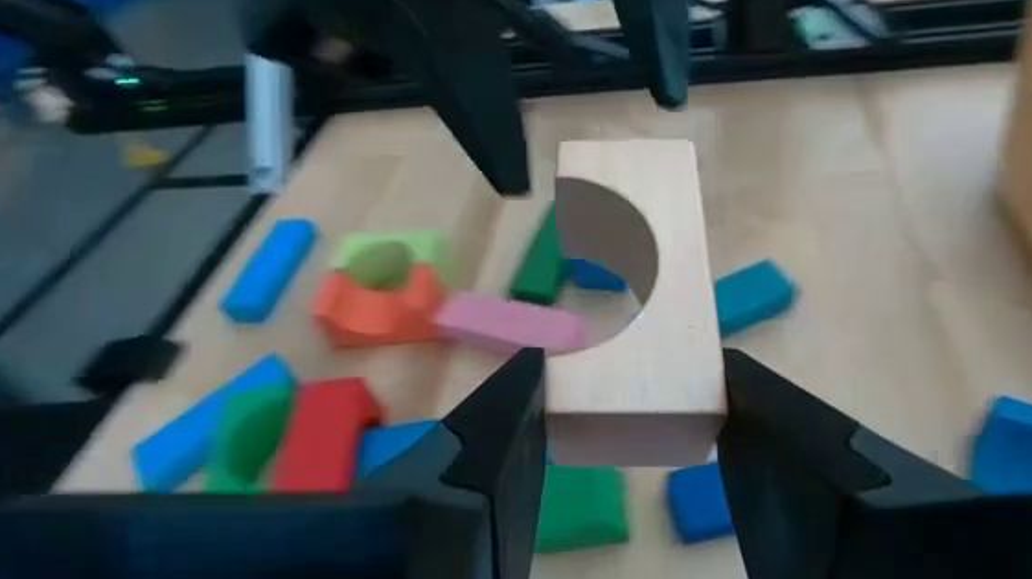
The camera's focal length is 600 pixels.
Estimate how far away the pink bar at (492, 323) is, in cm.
31.4
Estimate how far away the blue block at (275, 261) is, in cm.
37.9
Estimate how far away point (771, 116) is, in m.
0.413
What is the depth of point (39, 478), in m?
0.291
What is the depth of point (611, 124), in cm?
43.8
